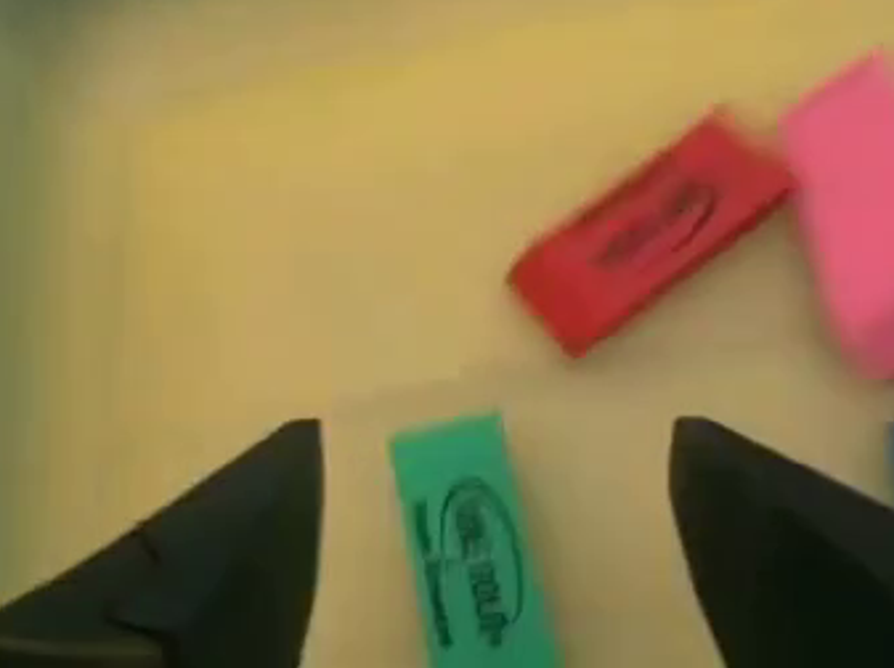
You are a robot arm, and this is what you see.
Q1. Should a person facing the camera turn right to look at the pink eraser seen at column 874, row 218?
A1. no

Q2. Turned a quarter turn counterclockwise, would the green eraser seen at column 478, row 579 sit above the red eraser seen at column 653, row 234 in the picture?
A2. no

Q3. If the screen darkens row by row starting at the top, which of the green eraser seen at column 478, row 579 or the pink eraser seen at column 874, row 218 goes dark first?
A3. the pink eraser

Q4. To get the red eraser seen at column 653, row 234 out of the picture by the longest sideways route, do I slide it right or left?
A4. left

Q5. Is it accurate to tell a viewer of this photo that the pink eraser seen at column 874, row 218 sits on the left side of the green eraser seen at column 478, row 579?
A5. no

